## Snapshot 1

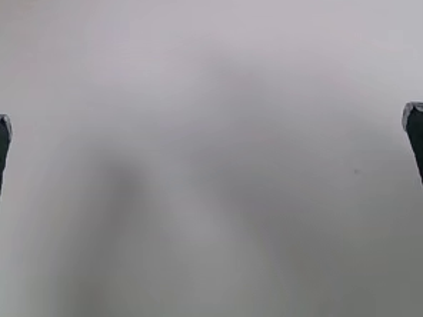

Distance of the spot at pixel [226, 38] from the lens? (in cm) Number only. 17.4
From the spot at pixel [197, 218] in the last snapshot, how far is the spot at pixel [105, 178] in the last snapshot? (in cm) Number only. 2.6
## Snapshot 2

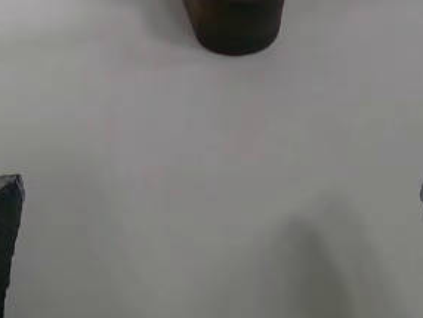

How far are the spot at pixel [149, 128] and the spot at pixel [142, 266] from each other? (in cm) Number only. 3.6
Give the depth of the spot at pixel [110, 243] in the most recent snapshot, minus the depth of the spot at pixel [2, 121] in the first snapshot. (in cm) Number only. 2.1
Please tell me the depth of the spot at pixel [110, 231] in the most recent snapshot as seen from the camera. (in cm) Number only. 12.0
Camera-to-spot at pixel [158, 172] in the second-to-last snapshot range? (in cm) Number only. 14.6
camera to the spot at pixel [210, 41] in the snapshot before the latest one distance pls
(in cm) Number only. 17.4
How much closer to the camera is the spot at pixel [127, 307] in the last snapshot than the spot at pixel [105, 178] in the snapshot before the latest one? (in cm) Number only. 3.2
